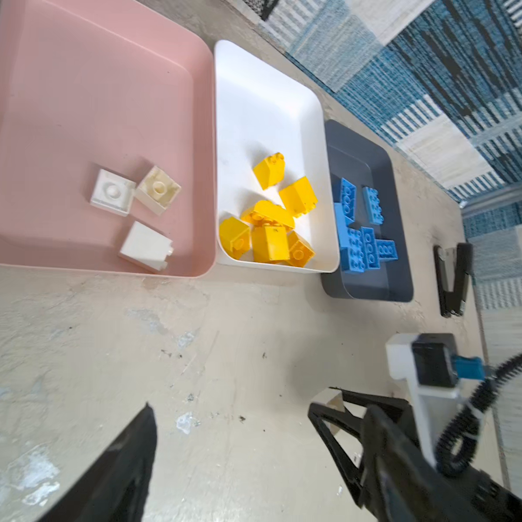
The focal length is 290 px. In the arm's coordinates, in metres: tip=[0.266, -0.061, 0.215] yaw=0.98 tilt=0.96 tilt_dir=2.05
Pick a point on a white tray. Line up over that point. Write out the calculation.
White tray: at (271, 118)
Spot straight below the gripper: (120, 385)
Error right in the image ≈ 0.160 m
Error up in the image ≈ 0.343 m
Image right, in the arm's axes = (cos(yaw), sin(yaw)) = (cos(0.98), sin(0.98)) = (0.557, 0.830)
Image up, in the arm's axes = (-sin(yaw), cos(yaw)) = (-0.830, 0.557)
Move = error right × image right + error up × image up = 0.160 × (0.557, 0.830) + 0.343 × (-0.830, 0.557) = (-0.196, 0.324) m
Target = tip + move = (0.266, -0.061) + (-0.196, 0.324) = (0.070, 0.263) m
Distance to move = √((-0.196)² + 0.324²) = 0.379 m
Already lined up (within 0.02 m)? 0.379 ≥ 0.02, so no
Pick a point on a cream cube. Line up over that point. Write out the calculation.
Cream cube: at (158, 189)
Spot straight below the gripper: (120, 385)
Error right in the image ≈ 0.005 m
Error up in the image ≈ 0.168 m
Image right, in the arm's axes = (cos(yaw), sin(yaw)) = (cos(0.98), sin(0.98)) = (0.557, 0.830)
Image up, in the arm's axes = (-sin(yaw), cos(yaw)) = (-0.830, 0.557)
Move = error right × image right + error up × image up = 0.005 × (0.557, 0.830) + 0.168 × (-0.830, 0.557) = (-0.137, 0.098) m
Target = tip + move = (0.266, -0.061) + (-0.137, 0.098) = (0.129, 0.037) m
Distance to move = √((-0.137)² + 0.098²) = 0.168 m
Already lined up (within 0.02 m)? 0.168 ≥ 0.02, so no
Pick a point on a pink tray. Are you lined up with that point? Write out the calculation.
Pink tray: at (97, 95)
Spot straight below the gripper: (120, 385)
Error right in the image ≈ -0.061 m
Error up in the image ≈ 0.256 m
Image right, in the arm's axes = (cos(yaw), sin(yaw)) = (cos(0.98), sin(0.98)) = (0.557, 0.830)
Image up, in the arm's axes = (-sin(yaw), cos(yaw)) = (-0.830, 0.557)
Move = error right × image right + error up × image up = -0.061 × (0.557, 0.830) + 0.256 × (-0.830, 0.557) = (-0.246, 0.092) m
Target = tip + move = (0.266, -0.061) + (-0.246, 0.092) = (0.020, 0.031) m
Distance to move = √((-0.246)² + 0.092²) = 0.263 m
Lined up (within 0.02 m)? 0.263 ≥ 0.02, so no
